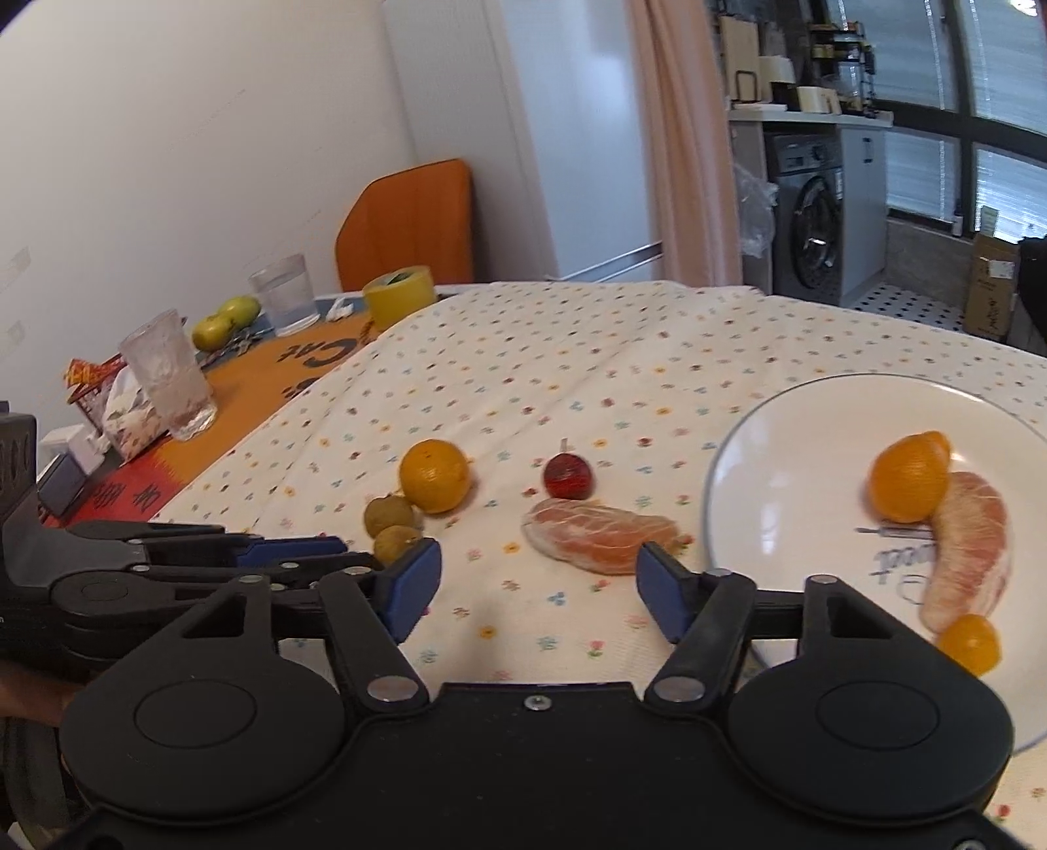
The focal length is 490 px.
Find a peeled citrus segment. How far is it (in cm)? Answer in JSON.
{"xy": [597, 538], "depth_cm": 20.0}
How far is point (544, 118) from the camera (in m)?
0.819
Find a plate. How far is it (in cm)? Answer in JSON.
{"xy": [786, 514], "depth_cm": 19.6}
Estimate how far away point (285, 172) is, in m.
1.021
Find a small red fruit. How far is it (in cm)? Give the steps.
Location: (565, 476)
Endpoints: (548, 493), (584, 460)
Apparent span = sqrt((584 - 548)^2 + (493 - 460)^2) = 49 px
Physical span ≈ 2.5 cm
Distance from the camera = focal length * physical span / apparent span = 490 * 2.5 / 49 = 25.0 cm
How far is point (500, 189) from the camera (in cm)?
97.0
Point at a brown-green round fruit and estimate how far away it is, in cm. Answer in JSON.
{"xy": [383, 512], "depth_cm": 23.8}
